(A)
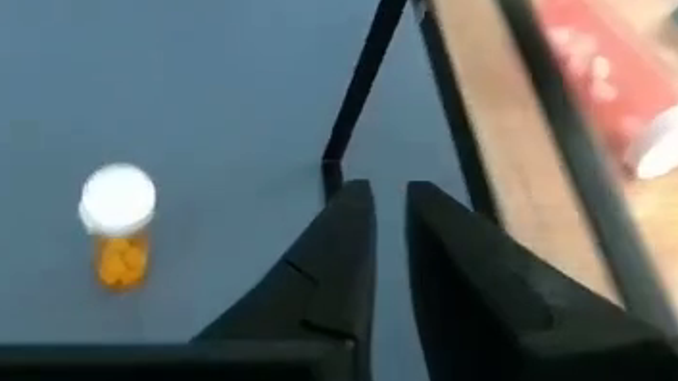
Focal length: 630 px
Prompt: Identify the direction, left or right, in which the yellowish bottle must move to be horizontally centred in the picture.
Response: Right

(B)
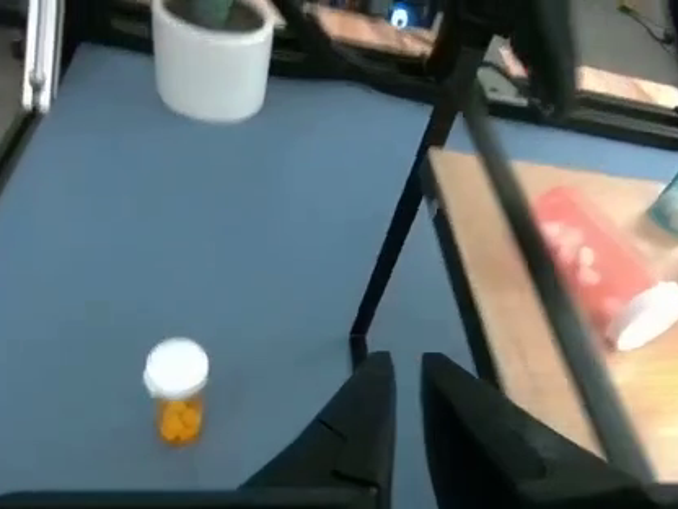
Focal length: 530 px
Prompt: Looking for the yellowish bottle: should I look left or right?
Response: Left

